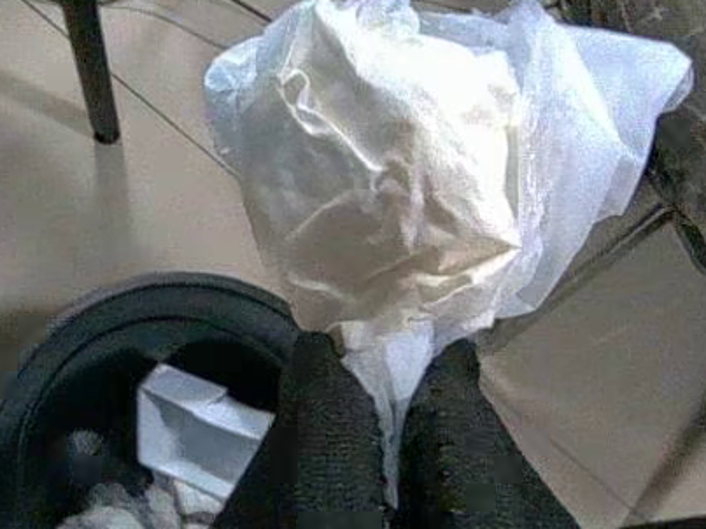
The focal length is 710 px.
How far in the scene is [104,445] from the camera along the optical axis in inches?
22.81

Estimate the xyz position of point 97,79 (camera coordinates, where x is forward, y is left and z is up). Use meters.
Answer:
(0.668, 0.239, 0.172)

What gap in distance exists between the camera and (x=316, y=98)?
0.078 m

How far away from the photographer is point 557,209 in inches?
3.48

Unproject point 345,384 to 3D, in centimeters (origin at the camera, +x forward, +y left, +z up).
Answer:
(7.5, 0.1, -1.3)

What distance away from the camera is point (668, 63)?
0.332ft

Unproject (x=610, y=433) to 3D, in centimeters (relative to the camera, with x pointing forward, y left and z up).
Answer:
(75.7, -27.4, -18.1)

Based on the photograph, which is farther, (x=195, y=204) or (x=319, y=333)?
(x=195, y=204)

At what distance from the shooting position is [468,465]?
0.066 meters

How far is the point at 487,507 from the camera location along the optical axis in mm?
62

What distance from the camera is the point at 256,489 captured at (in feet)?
0.208

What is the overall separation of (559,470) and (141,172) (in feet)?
1.739

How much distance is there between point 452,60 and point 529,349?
72.4cm

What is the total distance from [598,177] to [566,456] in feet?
2.315

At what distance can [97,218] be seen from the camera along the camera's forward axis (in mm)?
704

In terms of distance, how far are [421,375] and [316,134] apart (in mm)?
29

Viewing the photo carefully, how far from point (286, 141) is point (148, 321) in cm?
43.5

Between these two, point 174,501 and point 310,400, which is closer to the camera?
point 310,400

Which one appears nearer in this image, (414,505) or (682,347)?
(414,505)

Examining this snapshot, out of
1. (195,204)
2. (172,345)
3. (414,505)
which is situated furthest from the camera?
(195,204)

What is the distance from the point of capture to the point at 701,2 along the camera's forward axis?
16.17 inches

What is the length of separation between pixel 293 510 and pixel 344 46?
0.047 meters

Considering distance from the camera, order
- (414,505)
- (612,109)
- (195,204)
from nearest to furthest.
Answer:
(414,505), (612,109), (195,204)
